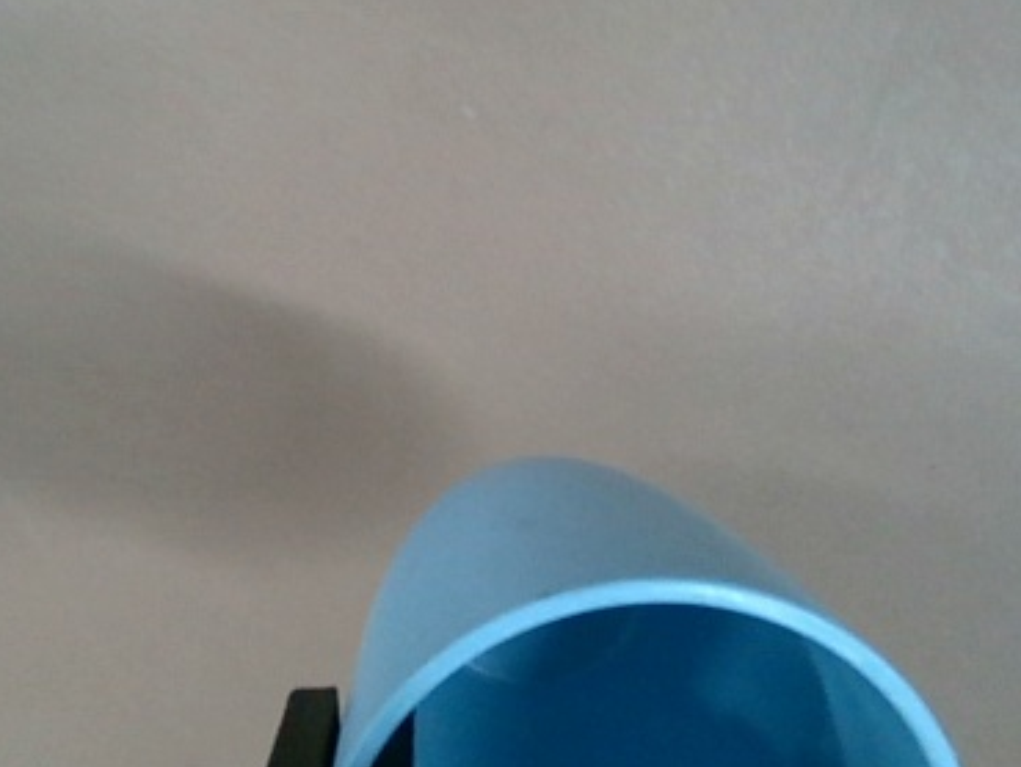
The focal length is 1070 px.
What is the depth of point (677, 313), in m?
0.30
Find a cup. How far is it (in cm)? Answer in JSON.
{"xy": [682, 743], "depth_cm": 18.9}
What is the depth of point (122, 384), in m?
0.30
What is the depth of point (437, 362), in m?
0.30
